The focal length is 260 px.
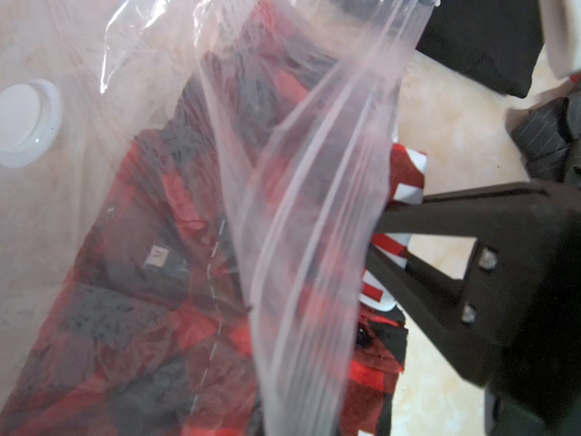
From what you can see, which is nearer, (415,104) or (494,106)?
(415,104)

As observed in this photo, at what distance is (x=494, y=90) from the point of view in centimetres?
27.5

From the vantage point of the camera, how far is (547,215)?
75mm

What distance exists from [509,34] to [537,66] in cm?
7.0

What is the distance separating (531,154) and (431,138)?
0.364ft

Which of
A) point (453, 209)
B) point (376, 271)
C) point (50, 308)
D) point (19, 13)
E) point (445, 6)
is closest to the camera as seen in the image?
point (453, 209)

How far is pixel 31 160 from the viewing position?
0.178 m

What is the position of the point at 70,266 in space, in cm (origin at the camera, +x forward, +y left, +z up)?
(17.2, 14.2, -2.9)

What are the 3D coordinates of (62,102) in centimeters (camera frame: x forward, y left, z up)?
(18.9, 16.5, 7.8)

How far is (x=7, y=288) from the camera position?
0.538 ft

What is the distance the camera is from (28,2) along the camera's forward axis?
0.197 m

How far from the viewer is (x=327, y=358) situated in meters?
0.104

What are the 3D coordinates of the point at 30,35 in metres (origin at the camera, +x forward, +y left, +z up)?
(0.193, 0.192, 0.127)

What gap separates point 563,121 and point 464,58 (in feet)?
0.394

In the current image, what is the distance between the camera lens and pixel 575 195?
80 mm

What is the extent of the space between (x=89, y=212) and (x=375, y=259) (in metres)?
0.187

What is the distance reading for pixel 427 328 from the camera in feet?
0.355

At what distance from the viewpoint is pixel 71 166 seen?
182 mm

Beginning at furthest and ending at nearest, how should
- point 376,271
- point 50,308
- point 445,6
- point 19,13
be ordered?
1. point 445,6
2. point 19,13
3. point 50,308
4. point 376,271

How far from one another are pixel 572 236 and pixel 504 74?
266mm

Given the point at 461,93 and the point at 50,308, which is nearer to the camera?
the point at 50,308

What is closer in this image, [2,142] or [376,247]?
[376,247]

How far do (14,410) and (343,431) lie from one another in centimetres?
18.3
